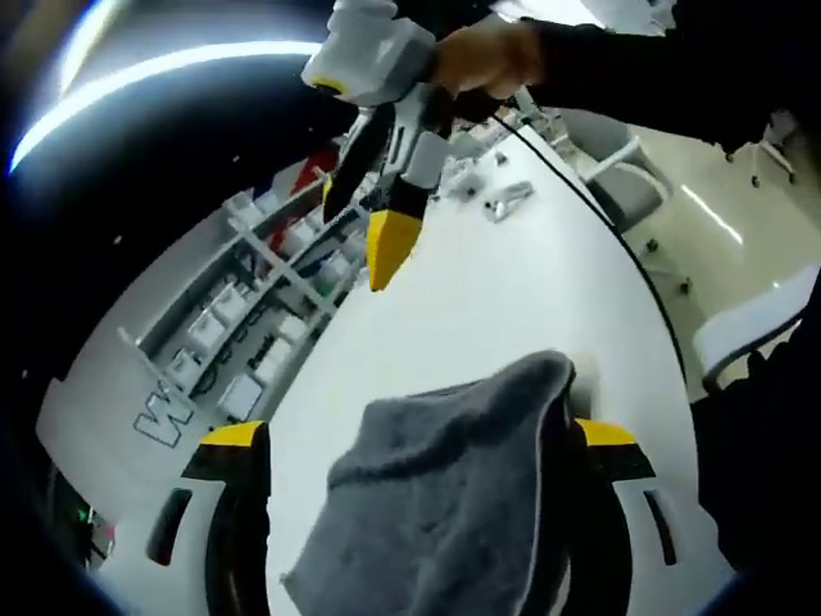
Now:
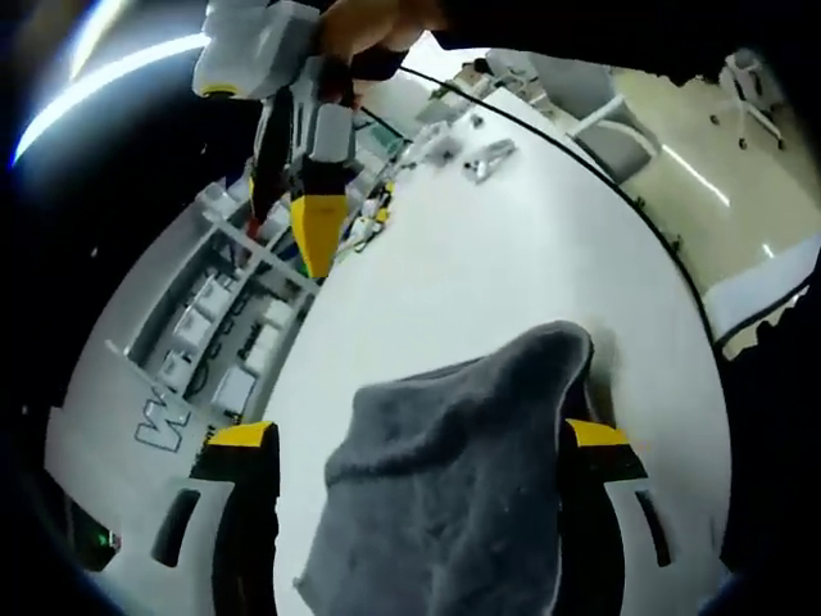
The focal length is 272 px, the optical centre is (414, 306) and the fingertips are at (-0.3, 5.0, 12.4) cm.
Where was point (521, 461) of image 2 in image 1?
[508, 468]
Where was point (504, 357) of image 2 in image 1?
[500, 379]
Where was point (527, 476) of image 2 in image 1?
[512, 482]
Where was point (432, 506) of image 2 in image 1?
[428, 505]
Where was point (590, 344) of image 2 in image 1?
[572, 370]
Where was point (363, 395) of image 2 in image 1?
[374, 408]
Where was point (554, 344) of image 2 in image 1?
[540, 370]
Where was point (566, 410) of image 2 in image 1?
[546, 423]
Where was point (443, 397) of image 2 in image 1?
[446, 411]
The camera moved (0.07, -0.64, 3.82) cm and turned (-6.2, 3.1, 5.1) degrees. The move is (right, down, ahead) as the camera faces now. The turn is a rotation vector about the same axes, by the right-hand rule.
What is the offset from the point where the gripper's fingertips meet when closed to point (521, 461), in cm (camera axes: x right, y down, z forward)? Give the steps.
Match in image 1: (508, 468)
Lens distortion: noticeable, but triangulation still works here
With the camera's turn undone = (508, 468) rotated by (6.2, -3.1, -5.1) degrees = (499, 421)
Shift in y = 421 - 461 = -40 px
Pixels from centre = 421 - 306 = 115 px
Depth = (focal length * move down - pixels from centre * move ahead) / shift = (272 * (-0.64) - 115 * 3.82) / (-40) = (-174.08 - 439.3) / (-40) = -613.38 / (-40) = 15.3 cm
Right of the camera: about 7.2 cm
Down from the camera: about 10.5 cm
From the fingertips = (right, down, depth) - fingertips = (7.2, 10.5, 15.3) - (-0.3, 5.0, 12.4) = (7.5, 5.5, 2.9) cm
Would closing now pinch that exact spot? no
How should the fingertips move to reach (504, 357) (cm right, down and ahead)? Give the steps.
Match in image 1: (500, 379)
Lens distortion: too large to triangulate
Depth: about 19.5 cm
Right of the camera: about 6.8 cm
Down from the camera: about 3.8 cm
From the fingertips = (right, down, depth) - fingertips = (6.8, 3.8, 19.5) - (-0.3, 5.0, 12.4) = (7.1, -1.2, 7.1) cm
Would closing now pinch that exact spot? no
